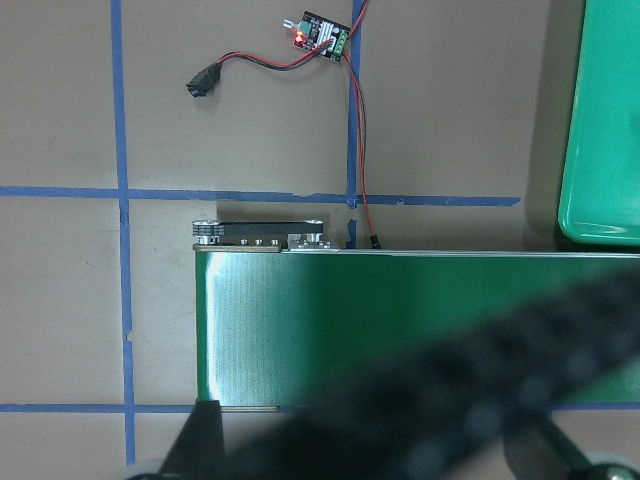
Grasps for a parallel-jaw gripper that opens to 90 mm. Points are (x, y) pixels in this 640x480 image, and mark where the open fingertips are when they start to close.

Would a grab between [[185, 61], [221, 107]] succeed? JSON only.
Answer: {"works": true}

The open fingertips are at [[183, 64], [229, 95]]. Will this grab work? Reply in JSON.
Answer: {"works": true}

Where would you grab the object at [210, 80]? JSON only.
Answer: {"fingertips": [[191, 67], [220, 95]]}

